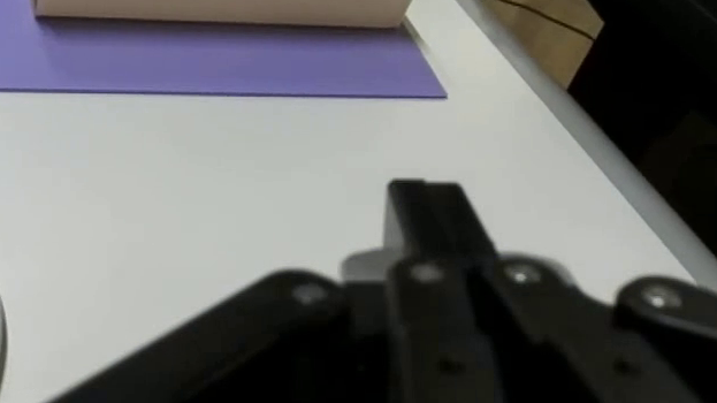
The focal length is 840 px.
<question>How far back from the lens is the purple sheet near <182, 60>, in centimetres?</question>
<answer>approximately 35.7 centimetres</answer>
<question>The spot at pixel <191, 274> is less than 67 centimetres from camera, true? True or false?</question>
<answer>true</answer>
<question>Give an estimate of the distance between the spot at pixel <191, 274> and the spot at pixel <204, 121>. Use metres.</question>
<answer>approximately 0.080 metres</answer>
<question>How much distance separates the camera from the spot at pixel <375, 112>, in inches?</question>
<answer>approximately 14.7 inches</answer>
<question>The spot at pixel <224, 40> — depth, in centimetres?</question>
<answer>approximately 37.7 centimetres</answer>
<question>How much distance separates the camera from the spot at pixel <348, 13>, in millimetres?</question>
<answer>approximately 405 millimetres</answer>
